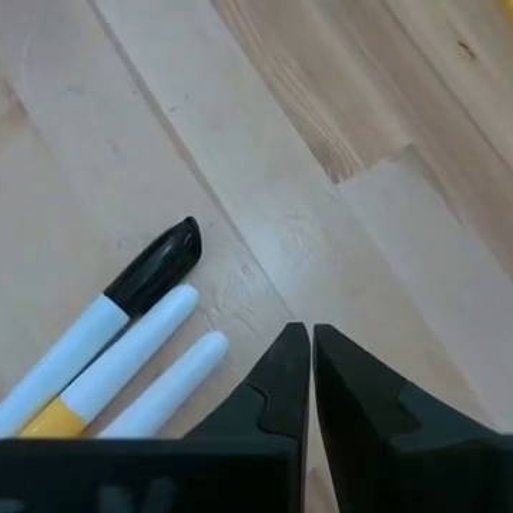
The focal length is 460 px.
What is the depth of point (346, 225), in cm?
18.0
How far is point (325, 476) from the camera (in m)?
0.151
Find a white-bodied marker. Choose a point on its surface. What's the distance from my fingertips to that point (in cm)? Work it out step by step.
Where the fingertips would meet: at (309, 337), depth ≈ 10.9 cm
White-bodied marker: at (147, 413), depth ≈ 13.7 cm
Forward = object depth - fingertip depth = 13.7 - 10.9 = 2.8 cm
Right of the fingertips ≈ -4.5 cm
Down from the fingertips ≈ 2.8 cm
Straight-line distance = √(forward² + right² + down²) = √(2.8² + (-4.5)² + 2.8²) = 6.0 cm
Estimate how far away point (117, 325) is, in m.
0.142
